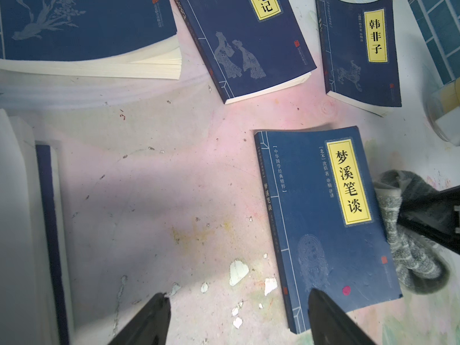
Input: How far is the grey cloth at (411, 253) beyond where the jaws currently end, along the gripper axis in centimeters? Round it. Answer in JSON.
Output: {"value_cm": 10}
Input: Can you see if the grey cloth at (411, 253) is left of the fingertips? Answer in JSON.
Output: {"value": false}
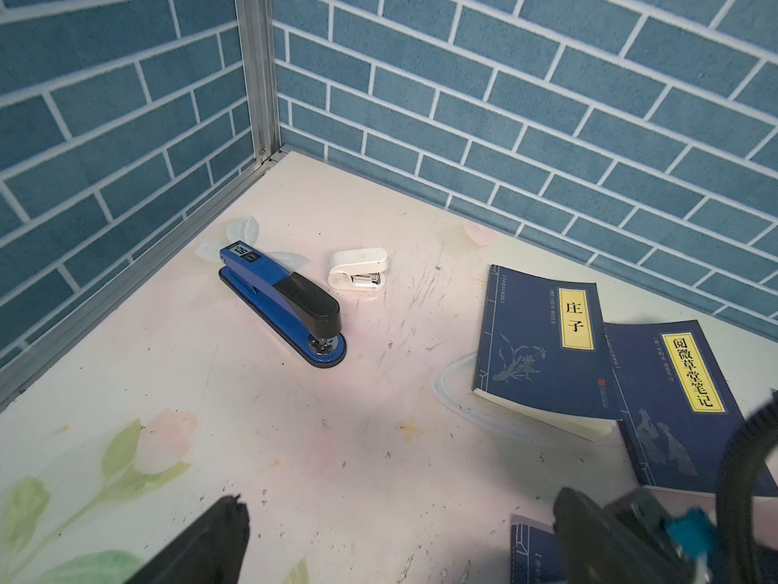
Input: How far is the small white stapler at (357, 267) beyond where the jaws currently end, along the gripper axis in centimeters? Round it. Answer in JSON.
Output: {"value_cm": 27}
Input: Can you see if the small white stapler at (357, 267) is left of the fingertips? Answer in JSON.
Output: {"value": true}
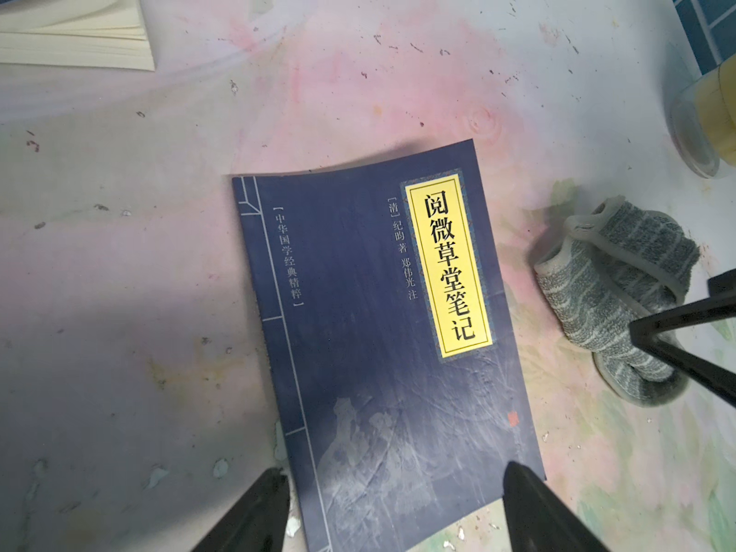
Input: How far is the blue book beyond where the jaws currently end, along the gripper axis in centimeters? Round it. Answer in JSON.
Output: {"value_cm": 7}
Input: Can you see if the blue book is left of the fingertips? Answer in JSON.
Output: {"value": true}
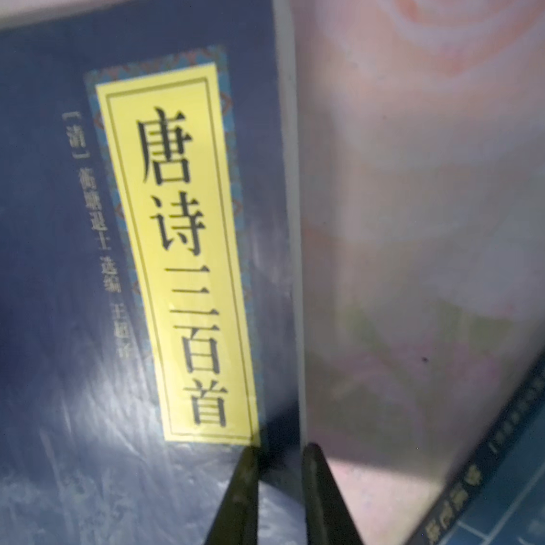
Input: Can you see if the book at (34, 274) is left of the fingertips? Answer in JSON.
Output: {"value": true}
